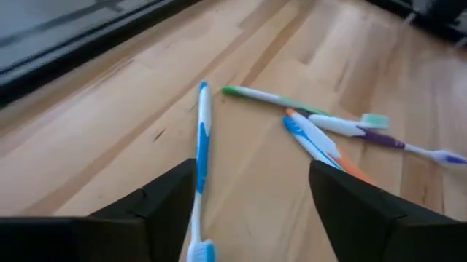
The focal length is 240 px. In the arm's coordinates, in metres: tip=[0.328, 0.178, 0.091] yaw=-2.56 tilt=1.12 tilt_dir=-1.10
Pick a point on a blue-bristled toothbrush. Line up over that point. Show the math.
Blue-bristled toothbrush: pixel (201, 248)
Going straight down, the gripper lands at: (225, 236)
Offset right in the image ≈ -0.016 m
Offset up in the image ≈ -0.012 m
Image right, in the arm's axes = (cos(yaw), sin(yaw)) = (cos(-2.56), sin(-2.56)) = (-0.836, -0.549)
Image up, in the arm's axes = (-sin(yaw), cos(yaw)) = (0.549, -0.836)
Move = offset right × image right + offset up × image up = -0.016 × (-0.836, -0.549) + (-0.012) × (0.549, -0.836) = (0.007, 0.019) m
Target = tip + move = (0.328, 0.178) + (0.007, 0.019) = (0.335, 0.197) m
Distance to move = √(0.007² + 0.019²) = 0.02025 m
Lined up before the move (within 0.02 m)? 0.02025 ≥ 0.02, so no
